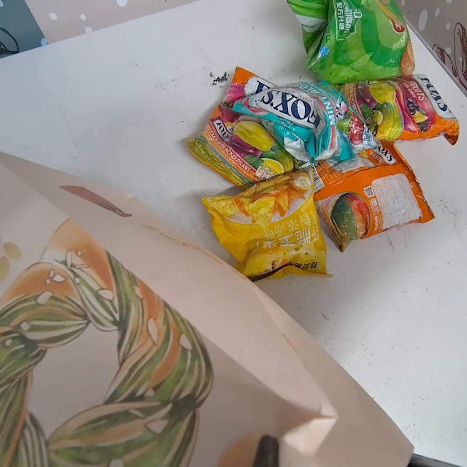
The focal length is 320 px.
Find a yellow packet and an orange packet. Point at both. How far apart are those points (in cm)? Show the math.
Yellow packet: at (266, 221), depth ≈ 34.5 cm
Orange packet: at (370, 200), depth ≈ 37.1 cm
Gap across the image ≈ 12.3 cm
Depth gap = 37.1 - 34.5 = 2.6 cm
Total distance = sqrt(gap across the image^2 + depth gap^2) = sqrt(12.3^2 + 2.6^2) = 12.6 cm
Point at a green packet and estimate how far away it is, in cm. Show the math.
Location: (354, 28)
Edge pixels: (303, 39), (406, 27)
Size in pixels = sqrt((406 - 303)^2 + (39 - 27)^2) = 104 px
Physical size ≈ 13.6 cm
Depth = focal length * physical size / size in pixels = 320 * 13.6 / 104 = 41.8 cm
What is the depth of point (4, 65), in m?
0.41
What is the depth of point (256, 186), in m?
0.36
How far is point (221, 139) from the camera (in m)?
0.38
